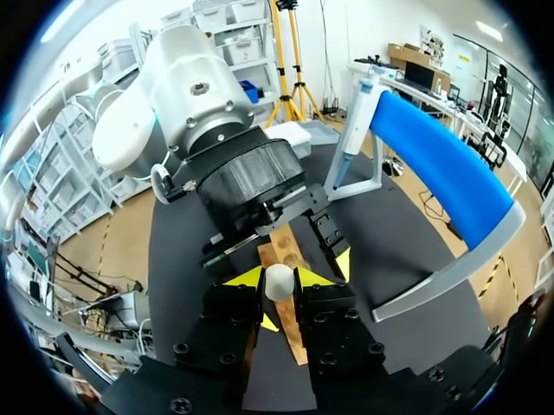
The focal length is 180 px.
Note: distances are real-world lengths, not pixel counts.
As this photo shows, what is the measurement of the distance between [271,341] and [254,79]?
7.710 feet

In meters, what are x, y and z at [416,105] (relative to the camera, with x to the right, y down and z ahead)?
(2.182, -1.531, 2.003)

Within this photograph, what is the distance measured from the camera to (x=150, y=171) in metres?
0.211

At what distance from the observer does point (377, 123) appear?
21.9 cm

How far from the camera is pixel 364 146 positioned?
1.828 m

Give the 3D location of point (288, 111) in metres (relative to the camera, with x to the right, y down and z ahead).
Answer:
(0.084, -0.903, 1.665)

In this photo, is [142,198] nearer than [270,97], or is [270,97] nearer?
[270,97]

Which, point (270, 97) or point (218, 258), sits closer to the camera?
point (218, 258)

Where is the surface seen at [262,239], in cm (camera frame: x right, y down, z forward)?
(-3.7, 7.9, 38.1)

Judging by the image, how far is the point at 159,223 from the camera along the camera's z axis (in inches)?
17.64

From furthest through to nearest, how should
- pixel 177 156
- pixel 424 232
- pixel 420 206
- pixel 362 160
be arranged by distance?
pixel 420 206, pixel 362 160, pixel 424 232, pixel 177 156

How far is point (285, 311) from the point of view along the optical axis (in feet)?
0.861

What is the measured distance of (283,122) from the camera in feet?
6.591

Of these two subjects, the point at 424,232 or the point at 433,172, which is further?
the point at 424,232

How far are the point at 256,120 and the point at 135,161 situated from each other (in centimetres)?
194.0

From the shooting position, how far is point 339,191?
0.416 m

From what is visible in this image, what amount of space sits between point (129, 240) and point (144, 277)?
0.557 meters

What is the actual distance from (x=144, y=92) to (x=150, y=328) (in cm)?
124.7

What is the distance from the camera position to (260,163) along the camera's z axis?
0.288 feet

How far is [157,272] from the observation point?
0.347m

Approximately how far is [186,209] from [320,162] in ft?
1.337

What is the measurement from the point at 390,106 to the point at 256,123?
189.3cm

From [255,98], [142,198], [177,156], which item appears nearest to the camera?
[177,156]
